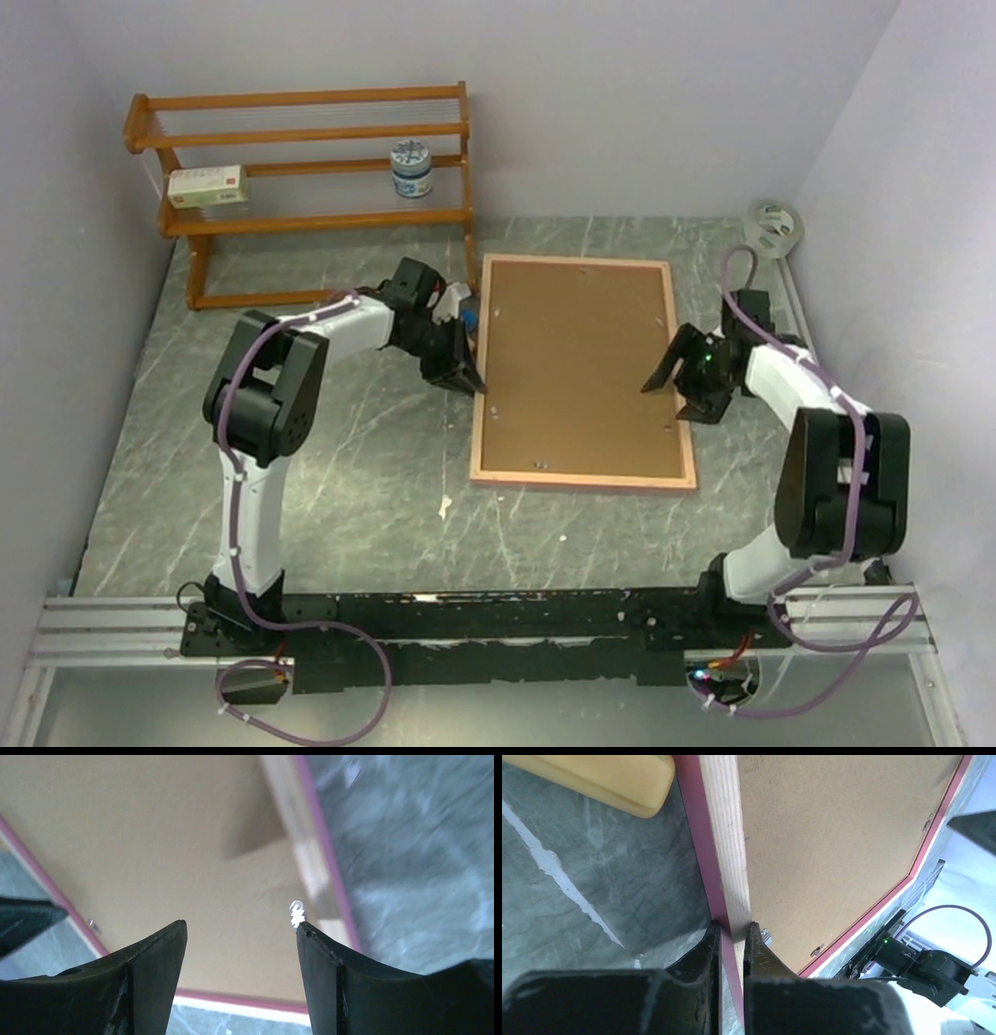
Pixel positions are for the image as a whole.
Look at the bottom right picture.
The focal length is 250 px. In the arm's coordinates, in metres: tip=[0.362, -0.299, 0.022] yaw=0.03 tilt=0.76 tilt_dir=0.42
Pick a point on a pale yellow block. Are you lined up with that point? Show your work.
Pale yellow block: pixel (612, 781)
Spot straight below the gripper: (725, 916)
Error right in the picture ≈ -0.047 m
Error up in the picture ≈ 0.086 m
Picture right, in the arm's axes = (cos(yaw), sin(yaw)) = (cos(0.03), sin(0.03)) = (1.000, 0.030)
Picture up, in the arm's axes = (-sin(yaw), cos(yaw)) = (-0.030, 1.000)
Move = error right × picture right + error up × picture up = -0.047 × (1.000, 0.030) + 0.086 × (-0.030, 1.000) = (-0.050, 0.085) m
New position = tip + move = (0.362, -0.299) + (-0.050, 0.085) = (0.312, -0.214) m
Length of the move = √((-0.050)² + 0.085²) = 0.099 m
Lined up (within 0.02 m)? 0.099 ≥ 0.02, so no
